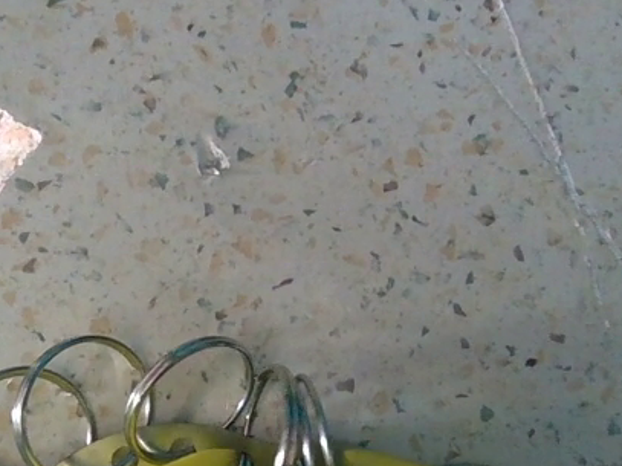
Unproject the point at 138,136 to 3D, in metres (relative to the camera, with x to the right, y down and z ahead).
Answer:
(-0.030, -0.017, 0.104)

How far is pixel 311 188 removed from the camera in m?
0.109

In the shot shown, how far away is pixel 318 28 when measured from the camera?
0.114m

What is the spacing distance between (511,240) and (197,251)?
59mm

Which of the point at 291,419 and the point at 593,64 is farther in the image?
the point at 593,64

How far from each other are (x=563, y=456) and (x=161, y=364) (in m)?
0.075

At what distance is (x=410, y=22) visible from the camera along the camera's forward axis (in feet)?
0.389

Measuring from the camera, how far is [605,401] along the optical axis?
114mm

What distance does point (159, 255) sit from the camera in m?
0.101

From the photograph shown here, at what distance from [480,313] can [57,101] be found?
0.085 meters

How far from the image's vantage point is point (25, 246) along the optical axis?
97 mm

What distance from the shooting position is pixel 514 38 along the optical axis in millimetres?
123

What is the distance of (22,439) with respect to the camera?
9.2 centimetres

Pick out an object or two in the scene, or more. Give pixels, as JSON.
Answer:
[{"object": "split ring", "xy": [311, 434]}]

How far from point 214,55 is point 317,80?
0.063 feet

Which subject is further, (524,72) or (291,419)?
(524,72)

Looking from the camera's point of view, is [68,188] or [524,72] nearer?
[68,188]

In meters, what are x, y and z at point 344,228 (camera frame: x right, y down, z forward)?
(0.006, -0.001, 0.109)
